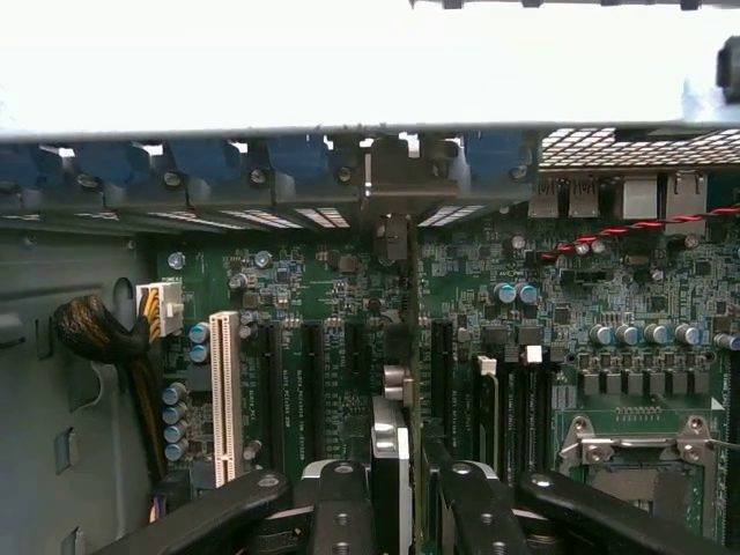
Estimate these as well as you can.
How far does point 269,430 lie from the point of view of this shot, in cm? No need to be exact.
Point 269,430 sits about 22 centimetres away.

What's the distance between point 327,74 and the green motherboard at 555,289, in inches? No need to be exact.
I'd say 7 inches.

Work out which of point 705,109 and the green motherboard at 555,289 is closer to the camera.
The closer one is point 705,109.

